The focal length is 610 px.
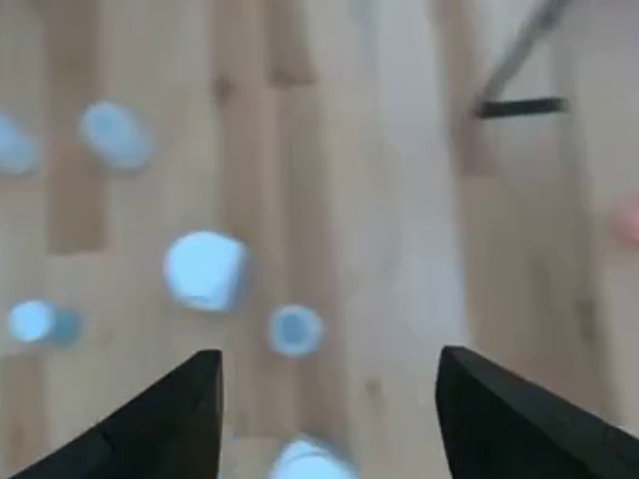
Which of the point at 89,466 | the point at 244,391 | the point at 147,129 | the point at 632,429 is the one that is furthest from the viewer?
the point at 147,129

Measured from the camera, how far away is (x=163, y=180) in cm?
46.7

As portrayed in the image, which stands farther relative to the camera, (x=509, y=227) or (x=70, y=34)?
(x=70, y=34)

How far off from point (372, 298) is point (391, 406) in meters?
0.078

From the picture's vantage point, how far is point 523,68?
1.587 feet

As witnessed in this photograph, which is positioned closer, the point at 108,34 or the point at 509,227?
the point at 509,227

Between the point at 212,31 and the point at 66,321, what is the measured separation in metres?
0.253

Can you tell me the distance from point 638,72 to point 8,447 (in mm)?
470

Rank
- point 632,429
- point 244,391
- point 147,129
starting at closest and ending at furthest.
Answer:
point 632,429
point 244,391
point 147,129

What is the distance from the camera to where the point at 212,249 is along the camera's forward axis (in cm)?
37.1

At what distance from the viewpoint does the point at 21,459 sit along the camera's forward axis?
0.426 meters

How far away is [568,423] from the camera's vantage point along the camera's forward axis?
0.077 m

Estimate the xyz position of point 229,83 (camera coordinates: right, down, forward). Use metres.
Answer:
(-0.072, -0.121, 0.482)

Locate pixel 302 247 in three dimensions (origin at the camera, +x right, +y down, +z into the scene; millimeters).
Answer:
(-14, 7, 457)

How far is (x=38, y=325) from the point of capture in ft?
1.260

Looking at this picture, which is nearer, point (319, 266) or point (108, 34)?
point (319, 266)

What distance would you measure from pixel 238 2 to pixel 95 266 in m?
0.239

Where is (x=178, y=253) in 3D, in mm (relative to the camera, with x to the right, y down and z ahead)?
(-87, 9, 371)

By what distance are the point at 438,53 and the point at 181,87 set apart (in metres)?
0.201

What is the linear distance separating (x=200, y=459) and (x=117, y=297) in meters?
0.390

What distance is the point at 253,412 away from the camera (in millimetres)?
434

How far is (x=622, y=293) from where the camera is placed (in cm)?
30.4

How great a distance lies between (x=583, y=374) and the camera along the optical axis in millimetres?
440
